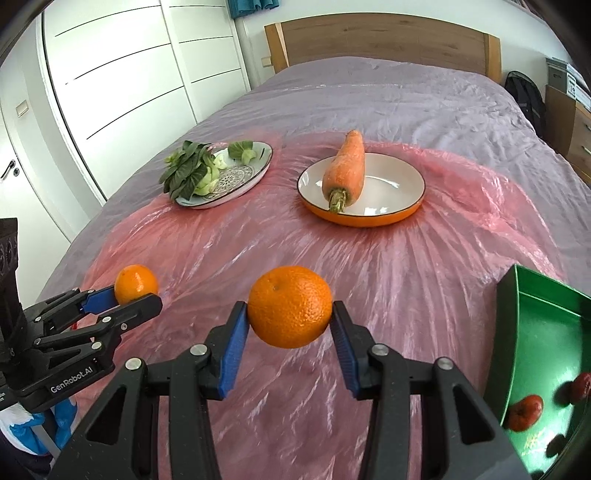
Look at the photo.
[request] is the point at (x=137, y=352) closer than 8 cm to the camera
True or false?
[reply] False.
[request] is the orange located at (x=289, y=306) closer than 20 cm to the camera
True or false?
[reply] True.
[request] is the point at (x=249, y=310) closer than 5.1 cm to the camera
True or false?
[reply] False.
